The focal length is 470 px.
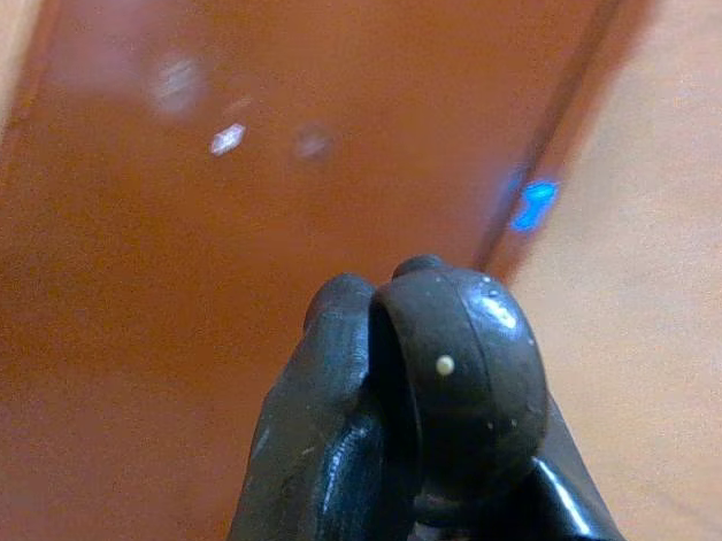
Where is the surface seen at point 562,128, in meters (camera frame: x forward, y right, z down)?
(0.561, 0.243, -0.172)

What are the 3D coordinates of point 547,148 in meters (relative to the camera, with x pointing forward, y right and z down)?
(0.563, 0.226, -0.148)

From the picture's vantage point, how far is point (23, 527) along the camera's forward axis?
86.0cm

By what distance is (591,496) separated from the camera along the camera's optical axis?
0.062 metres

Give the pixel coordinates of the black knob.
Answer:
(460, 376)

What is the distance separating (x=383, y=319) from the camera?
0.202 ft

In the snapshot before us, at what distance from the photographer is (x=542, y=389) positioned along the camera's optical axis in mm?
63

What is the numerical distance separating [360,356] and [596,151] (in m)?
0.572

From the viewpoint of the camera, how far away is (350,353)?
65 mm

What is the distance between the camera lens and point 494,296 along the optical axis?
6.3 cm

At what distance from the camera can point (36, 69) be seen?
0.834 meters

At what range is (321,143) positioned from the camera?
2.126 feet
